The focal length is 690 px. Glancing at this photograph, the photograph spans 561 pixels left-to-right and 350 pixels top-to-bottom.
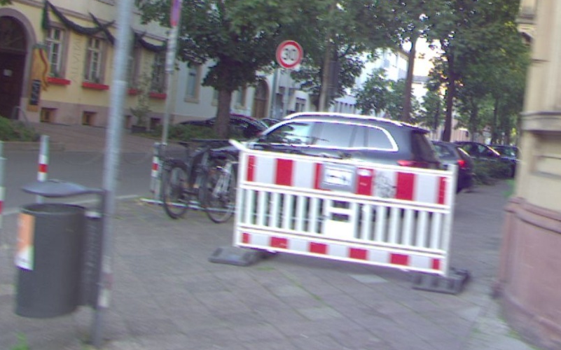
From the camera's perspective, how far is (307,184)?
6.64m

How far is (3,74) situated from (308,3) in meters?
16.1

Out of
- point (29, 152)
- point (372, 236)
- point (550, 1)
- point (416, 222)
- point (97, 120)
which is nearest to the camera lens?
point (550, 1)

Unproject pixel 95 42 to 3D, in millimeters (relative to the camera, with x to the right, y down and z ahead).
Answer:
(-7676, -5514, 31521)

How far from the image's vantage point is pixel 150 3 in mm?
30053

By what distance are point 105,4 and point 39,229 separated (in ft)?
81.8

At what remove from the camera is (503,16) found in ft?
82.2

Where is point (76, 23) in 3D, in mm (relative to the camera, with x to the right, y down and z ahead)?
(-8035, -5950, 30033)

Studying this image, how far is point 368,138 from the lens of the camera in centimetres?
1154

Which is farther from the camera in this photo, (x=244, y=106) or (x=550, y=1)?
(x=244, y=106)

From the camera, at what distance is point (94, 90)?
31.6 metres

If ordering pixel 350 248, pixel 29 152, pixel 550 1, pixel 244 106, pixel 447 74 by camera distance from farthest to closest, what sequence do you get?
pixel 244 106 → pixel 447 74 → pixel 29 152 → pixel 350 248 → pixel 550 1

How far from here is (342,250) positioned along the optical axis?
6.55 meters

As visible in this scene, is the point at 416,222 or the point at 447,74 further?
the point at 447,74

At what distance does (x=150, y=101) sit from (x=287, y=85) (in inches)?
592

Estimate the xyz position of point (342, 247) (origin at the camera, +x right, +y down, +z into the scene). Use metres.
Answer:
(0.60, 0.66, 6.54)

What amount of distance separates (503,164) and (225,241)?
25.1 m

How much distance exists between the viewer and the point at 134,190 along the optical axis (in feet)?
42.6

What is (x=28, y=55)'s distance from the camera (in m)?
28.3

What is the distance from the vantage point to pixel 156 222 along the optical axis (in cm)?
899

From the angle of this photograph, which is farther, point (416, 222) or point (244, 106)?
point (244, 106)

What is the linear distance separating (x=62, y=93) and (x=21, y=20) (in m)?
3.41

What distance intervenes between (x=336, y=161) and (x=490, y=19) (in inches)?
693
